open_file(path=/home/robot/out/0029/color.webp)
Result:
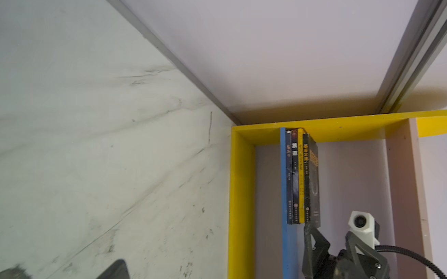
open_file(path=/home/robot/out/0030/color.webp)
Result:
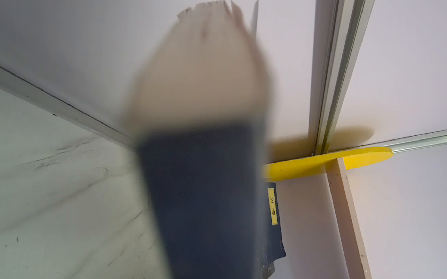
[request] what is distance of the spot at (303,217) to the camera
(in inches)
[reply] 26.9 inches.
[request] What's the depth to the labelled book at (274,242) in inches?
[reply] 22.8 inches.
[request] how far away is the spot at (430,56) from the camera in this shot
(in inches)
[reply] 12.7 inches.
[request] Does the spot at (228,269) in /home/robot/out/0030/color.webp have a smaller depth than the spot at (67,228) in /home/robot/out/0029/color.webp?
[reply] Yep.
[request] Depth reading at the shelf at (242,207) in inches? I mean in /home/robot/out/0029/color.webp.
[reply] 25.2 inches.
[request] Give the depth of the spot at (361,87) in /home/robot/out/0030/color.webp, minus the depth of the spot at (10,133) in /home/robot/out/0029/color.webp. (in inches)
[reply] 7.4 inches.
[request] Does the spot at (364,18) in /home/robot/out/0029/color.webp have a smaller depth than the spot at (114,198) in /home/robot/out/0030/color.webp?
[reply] Yep.
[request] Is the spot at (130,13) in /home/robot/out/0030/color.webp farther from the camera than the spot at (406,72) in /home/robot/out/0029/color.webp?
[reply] Nope.
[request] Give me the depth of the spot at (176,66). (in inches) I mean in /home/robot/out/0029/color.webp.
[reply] 16.5 inches.
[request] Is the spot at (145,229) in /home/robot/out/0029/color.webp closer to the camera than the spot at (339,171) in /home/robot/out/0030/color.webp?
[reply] Yep.
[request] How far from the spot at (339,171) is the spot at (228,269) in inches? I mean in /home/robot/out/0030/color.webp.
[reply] 19.1 inches.
